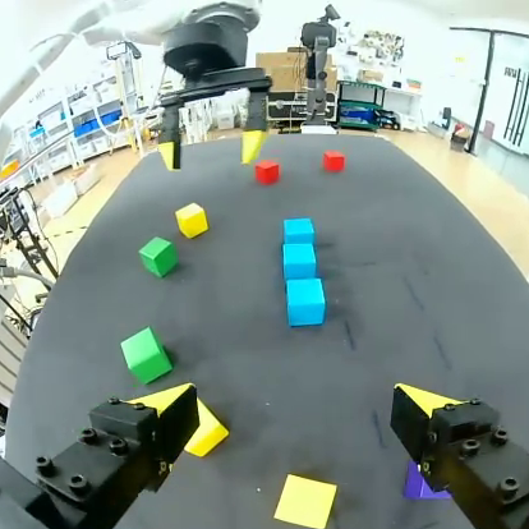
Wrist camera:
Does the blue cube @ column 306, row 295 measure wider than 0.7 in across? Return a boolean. true
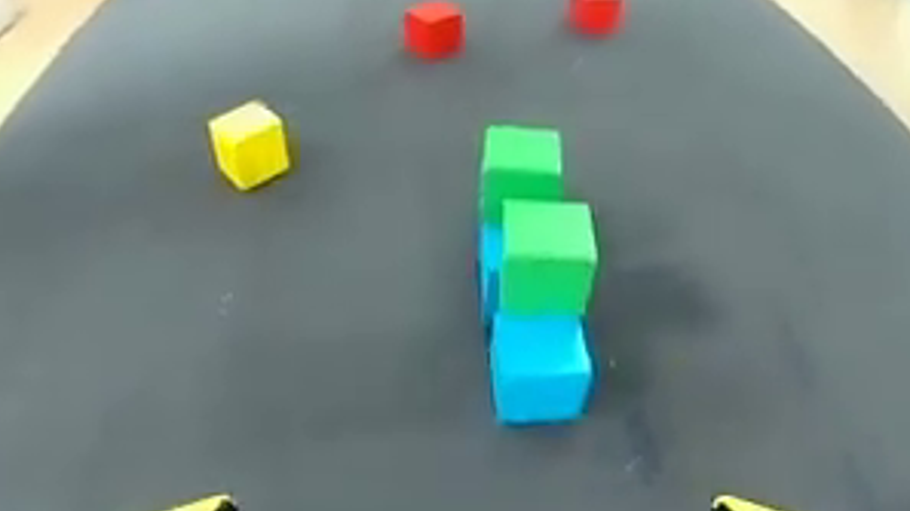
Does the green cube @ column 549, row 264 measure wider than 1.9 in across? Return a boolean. false
